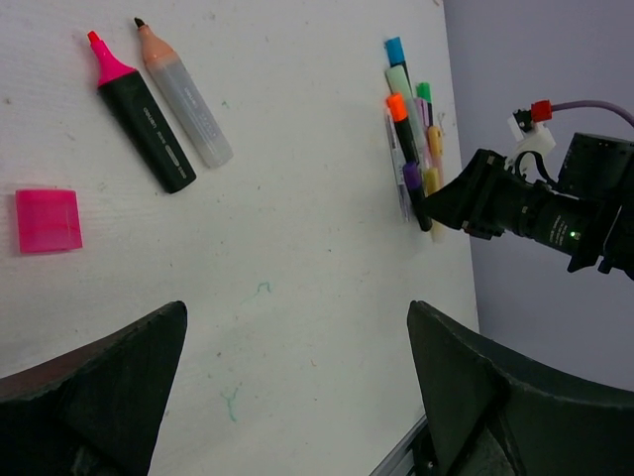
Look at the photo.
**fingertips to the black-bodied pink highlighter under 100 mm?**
no

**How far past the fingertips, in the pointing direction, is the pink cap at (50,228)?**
50 mm or so.

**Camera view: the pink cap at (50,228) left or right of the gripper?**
For the pink cap at (50,228), it's left.

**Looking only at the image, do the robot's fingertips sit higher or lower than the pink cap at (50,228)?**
In the image, the robot's fingertips appear lower than the pink cap at (50,228).

